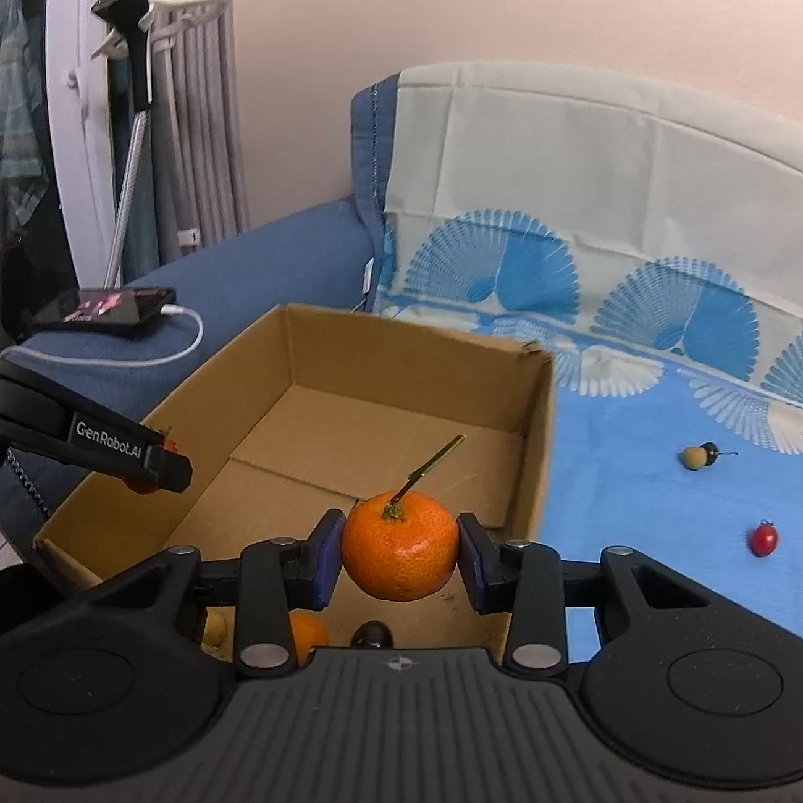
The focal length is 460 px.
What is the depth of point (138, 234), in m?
0.776
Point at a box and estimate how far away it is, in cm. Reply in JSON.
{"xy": [318, 411], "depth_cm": 48.8}
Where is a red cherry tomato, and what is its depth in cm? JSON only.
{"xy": [764, 539], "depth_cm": 34.3}
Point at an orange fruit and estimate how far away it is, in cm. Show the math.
Pixel: (404, 556)
Edges: (400, 500), (400, 601)
Apparent span = 601 - 500 = 101 px
Real span: about 2.9 cm
Distance from the camera = focal length * real span / apparent span = 460 * 2.9 / 101 = 13.2 cm
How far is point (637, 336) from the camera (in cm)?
61.8
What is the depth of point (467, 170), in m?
0.621
